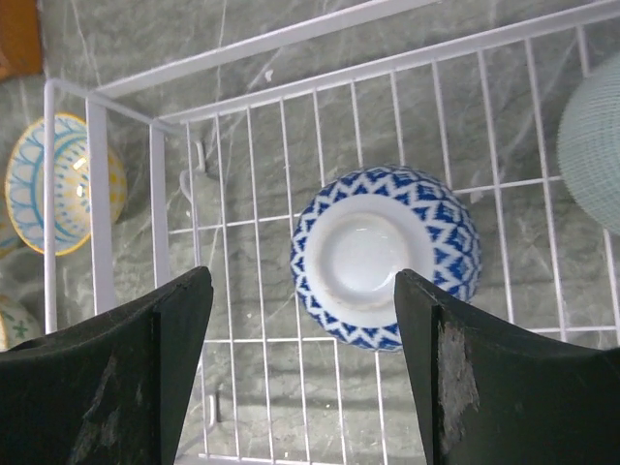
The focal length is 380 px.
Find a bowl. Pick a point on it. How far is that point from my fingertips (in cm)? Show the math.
Where the fingertips would meet: at (309, 272), depth ≈ 14.9 cm
Bowl: at (384, 220), depth ≈ 19.3 cm
Forward = object depth − fingertip depth = 19.3 − 14.9 = 4.4 cm
Right of the fingertips ≈ 3.7 cm
Down from the fingertips ≈ -2.2 cm
Total distance = √(forward² + right² + down²) = √(4.4² + 3.7² + (-2.2)²) = 6.2 cm
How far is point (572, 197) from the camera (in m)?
0.248
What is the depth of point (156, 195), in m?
0.292
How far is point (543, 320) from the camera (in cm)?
25.2
